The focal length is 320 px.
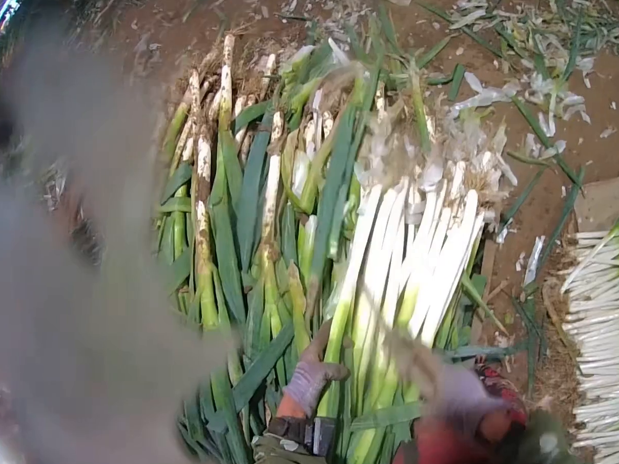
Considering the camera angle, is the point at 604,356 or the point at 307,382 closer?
the point at 307,382

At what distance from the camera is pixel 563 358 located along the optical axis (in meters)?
0.75

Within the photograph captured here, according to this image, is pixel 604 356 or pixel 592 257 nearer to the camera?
pixel 604 356

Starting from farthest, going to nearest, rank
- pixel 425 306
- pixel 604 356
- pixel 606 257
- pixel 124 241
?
pixel 606 257, pixel 604 356, pixel 124 241, pixel 425 306

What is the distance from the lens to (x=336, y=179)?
593 millimetres

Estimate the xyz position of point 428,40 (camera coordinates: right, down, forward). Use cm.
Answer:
(41.2, -78.9, 102.9)

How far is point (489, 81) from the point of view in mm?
988

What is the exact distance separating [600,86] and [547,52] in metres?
0.30

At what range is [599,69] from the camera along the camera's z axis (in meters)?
0.82

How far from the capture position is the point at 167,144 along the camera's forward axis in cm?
58.9

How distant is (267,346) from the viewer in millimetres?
520

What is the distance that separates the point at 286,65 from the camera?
2.178 feet

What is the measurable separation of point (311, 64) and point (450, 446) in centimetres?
83.7

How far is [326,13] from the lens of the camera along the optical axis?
3.786 ft

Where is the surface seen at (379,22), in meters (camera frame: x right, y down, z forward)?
(0.224, -0.891, 1.092)

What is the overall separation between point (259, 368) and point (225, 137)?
0.42m

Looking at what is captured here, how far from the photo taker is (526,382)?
881 mm

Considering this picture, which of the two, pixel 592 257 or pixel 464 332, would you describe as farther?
pixel 592 257

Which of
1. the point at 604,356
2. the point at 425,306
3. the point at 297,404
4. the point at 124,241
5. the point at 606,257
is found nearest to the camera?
the point at 297,404

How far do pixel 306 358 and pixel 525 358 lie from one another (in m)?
0.96

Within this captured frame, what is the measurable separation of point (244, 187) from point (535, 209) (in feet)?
3.24

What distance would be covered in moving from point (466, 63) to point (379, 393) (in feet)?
3.89

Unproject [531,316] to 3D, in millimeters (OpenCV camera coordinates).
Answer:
(784, 297, 893)
